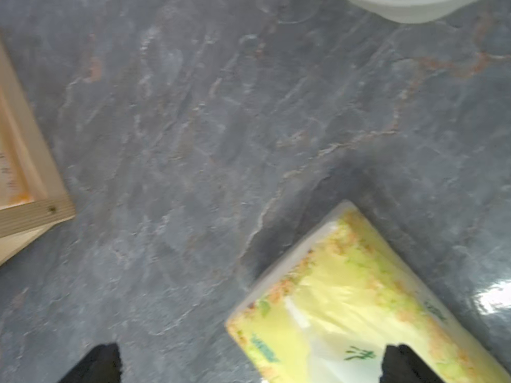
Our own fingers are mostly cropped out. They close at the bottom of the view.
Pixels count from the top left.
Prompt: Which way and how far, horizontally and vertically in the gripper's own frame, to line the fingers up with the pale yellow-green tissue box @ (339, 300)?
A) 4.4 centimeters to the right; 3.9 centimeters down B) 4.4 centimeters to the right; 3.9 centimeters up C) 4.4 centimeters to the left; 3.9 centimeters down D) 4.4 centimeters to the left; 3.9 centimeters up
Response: A

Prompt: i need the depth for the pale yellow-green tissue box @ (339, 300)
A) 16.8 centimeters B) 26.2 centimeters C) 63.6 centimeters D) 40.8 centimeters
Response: A

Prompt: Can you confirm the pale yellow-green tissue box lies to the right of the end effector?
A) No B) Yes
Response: B

